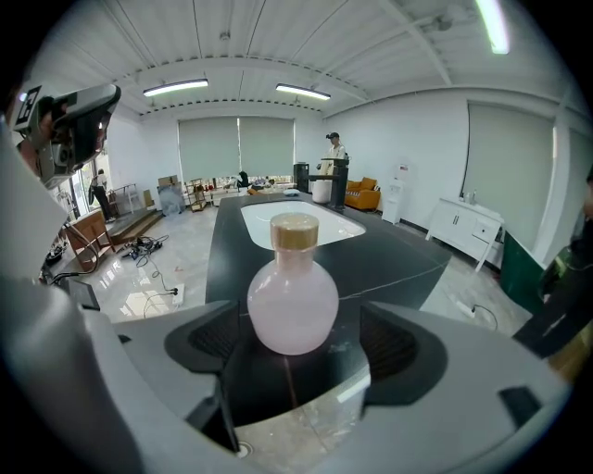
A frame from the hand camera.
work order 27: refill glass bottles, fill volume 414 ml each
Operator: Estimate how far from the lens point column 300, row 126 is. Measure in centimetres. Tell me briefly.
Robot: Close to 358 centimeters.
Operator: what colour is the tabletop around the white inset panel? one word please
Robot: black
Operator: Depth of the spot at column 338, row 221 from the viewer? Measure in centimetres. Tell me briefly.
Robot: 40 centimeters or so.
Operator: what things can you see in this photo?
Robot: there's a round bottle with a gold cap, a table, an armchair, a white cabinet, window blinds, ceiling lights, some cables and a few people.
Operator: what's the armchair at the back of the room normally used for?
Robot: it's normally used for sitting on.
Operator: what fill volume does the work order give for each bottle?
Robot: the work order gives a fill volume of 414 ml each.
